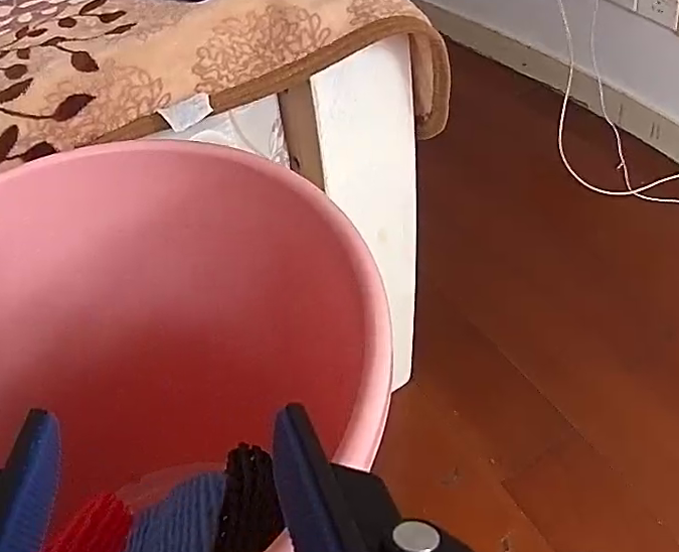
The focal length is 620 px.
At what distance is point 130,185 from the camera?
0.252m

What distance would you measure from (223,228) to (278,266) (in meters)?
0.031

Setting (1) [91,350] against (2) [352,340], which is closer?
(2) [352,340]

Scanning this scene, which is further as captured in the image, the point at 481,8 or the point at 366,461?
the point at 481,8

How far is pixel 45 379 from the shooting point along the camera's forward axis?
27.6 centimetres

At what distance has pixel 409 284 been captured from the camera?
665 millimetres

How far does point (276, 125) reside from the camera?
1.562 ft

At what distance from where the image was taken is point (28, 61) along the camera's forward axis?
37.4 cm

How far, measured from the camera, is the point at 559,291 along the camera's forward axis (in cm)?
85.3

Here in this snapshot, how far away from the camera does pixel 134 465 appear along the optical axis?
31.2cm

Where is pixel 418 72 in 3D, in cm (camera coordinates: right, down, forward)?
(6.9, -15.9, 47.6)

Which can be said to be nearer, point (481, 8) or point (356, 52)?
point (356, 52)

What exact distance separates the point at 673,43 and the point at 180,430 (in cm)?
105.7

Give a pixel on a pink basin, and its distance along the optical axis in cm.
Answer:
(75, 289), 27.0 cm

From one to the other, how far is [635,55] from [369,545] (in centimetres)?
118.5

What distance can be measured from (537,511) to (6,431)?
56.5 centimetres

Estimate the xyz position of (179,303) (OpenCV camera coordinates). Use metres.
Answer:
(-0.073, 0.013, 0.276)

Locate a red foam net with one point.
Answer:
[91, 531]

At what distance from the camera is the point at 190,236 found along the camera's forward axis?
0.846 ft

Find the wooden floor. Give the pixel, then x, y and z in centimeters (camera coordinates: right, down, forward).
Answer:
[629, 390], at (38.3, 14.2, 73.2)
